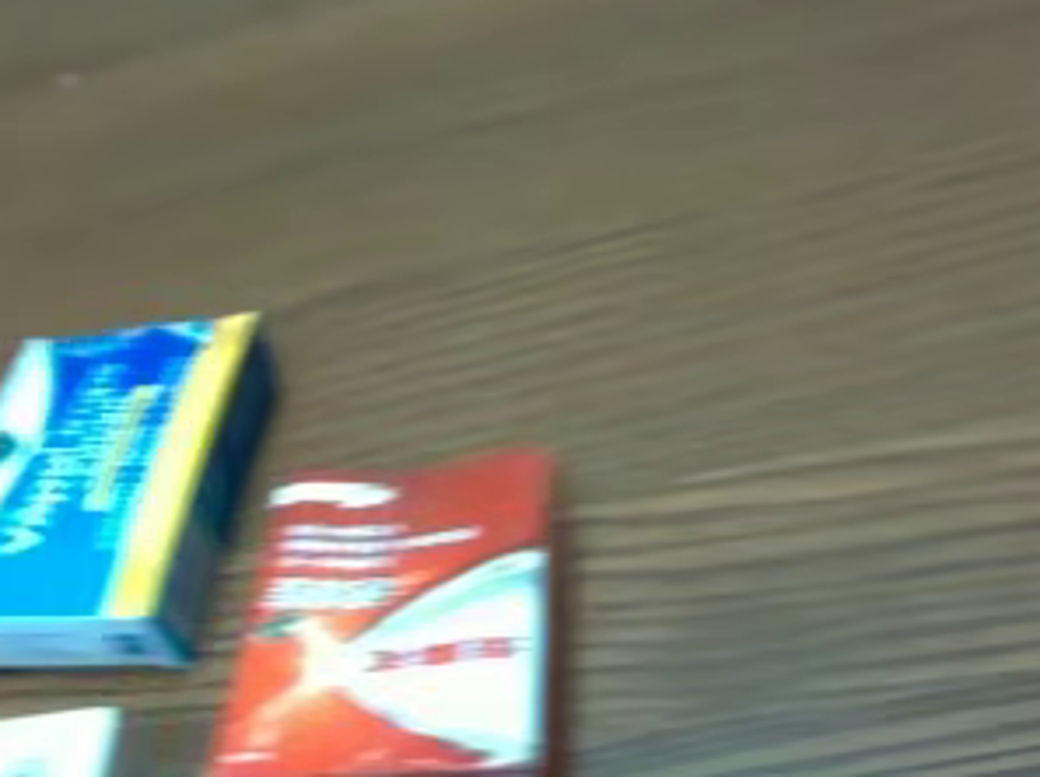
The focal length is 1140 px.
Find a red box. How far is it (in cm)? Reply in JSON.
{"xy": [386, 726], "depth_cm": 23.7}
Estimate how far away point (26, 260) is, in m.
0.474
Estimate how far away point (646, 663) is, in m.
0.265
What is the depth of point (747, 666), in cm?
25.8
